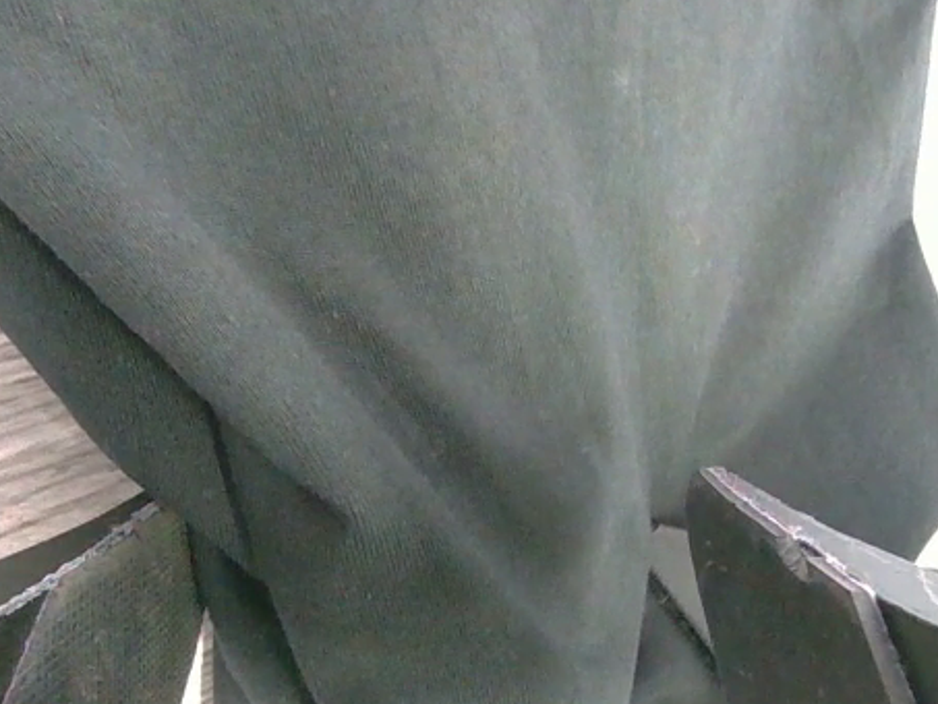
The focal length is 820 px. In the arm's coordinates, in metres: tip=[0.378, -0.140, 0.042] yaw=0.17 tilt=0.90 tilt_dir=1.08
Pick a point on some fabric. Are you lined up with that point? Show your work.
Fabric: pixel (425, 218)
Spot straight below the gripper: (462, 478)
Offset right in the image ~ -0.011 m
Offset up in the image ~ 0.047 m
Image right, in the arm's axes = (cos(yaw), sin(yaw)) = (cos(0.17), sin(0.17)) = (0.986, 0.169)
Image up, in the arm's axes = (-sin(yaw), cos(yaw)) = (-0.169, 0.986)
Move = offset right * image right + offset up * image up = -0.011 * (0.986, 0.169) + 0.047 * (-0.169, 0.986) = (-0.019, 0.044) m
Goal = tip + move = (0.378, -0.140) + (-0.019, 0.044) = (0.359, -0.096) m
Distance to move = sqrt((-0.019)**2 + 0.044**2) = 0.048 m
Lined up (within 0.02 m)? 0.048 >= 0.02, so no
